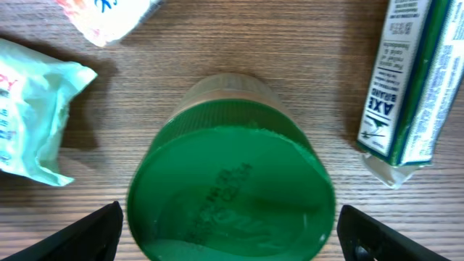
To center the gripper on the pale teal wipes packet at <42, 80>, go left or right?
Left.
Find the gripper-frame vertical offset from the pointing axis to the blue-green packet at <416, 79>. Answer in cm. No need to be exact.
Up 5 cm.
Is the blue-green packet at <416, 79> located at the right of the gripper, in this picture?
Yes.
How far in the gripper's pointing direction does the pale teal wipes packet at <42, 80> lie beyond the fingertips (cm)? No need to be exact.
4 cm.
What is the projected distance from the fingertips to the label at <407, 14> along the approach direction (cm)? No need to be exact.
5 cm.
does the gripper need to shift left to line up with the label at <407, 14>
No.
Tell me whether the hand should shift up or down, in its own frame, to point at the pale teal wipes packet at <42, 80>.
Up.
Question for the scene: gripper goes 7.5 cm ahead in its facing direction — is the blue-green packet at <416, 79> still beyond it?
No.
